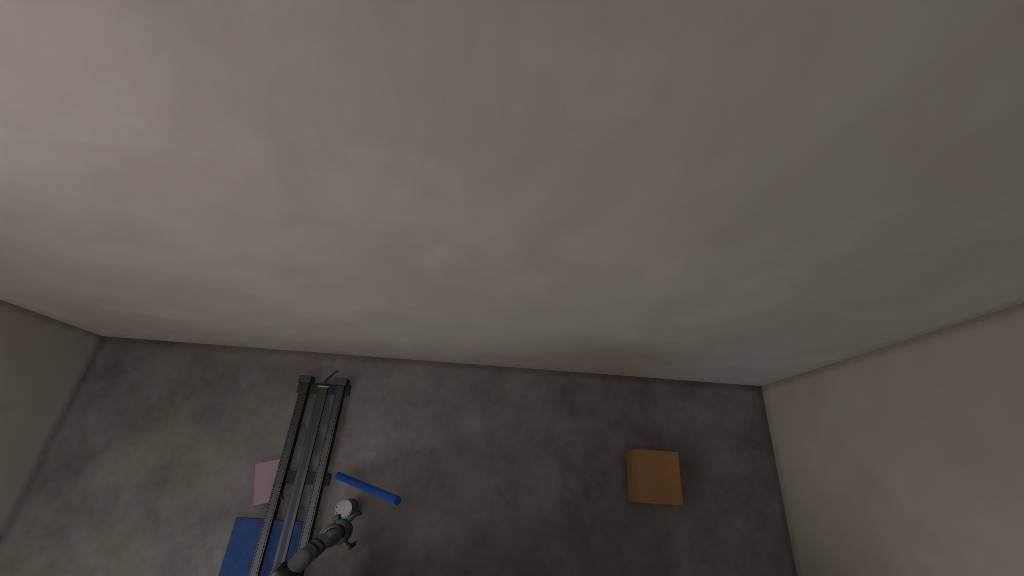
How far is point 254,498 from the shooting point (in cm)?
209.3

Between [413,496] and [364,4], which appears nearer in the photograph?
[364,4]

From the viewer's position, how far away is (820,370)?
6.748ft

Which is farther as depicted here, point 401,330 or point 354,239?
point 401,330

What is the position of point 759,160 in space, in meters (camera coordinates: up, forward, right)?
(0.251, 0.803, 0.486)

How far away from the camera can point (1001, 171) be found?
79.0 cm

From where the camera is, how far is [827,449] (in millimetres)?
1976

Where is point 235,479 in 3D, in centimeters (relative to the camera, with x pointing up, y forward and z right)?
(-100.2, 213.9, -144.6)

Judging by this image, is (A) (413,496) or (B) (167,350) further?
(B) (167,350)

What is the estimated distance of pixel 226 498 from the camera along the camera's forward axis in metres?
2.101

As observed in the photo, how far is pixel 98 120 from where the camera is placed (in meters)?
0.818

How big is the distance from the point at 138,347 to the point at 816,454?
3751mm

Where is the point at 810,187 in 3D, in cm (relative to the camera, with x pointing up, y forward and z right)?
(21.3, 86.5, 63.1)

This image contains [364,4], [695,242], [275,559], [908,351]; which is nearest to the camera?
[364,4]

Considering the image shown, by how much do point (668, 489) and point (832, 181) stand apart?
1.748 metres

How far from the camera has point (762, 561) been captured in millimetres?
2118

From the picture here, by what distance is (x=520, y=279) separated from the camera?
135.8 cm

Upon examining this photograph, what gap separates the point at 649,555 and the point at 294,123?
2.419 meters

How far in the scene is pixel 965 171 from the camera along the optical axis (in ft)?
2.610

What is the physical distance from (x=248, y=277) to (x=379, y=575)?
156.7 cm

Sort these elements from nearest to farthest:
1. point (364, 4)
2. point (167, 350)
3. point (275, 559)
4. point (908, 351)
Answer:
point (364, 4), point (908, 351), point (275, 559), point (167, 350)

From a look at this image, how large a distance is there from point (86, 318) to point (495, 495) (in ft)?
7.539

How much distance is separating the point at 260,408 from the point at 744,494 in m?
2.724
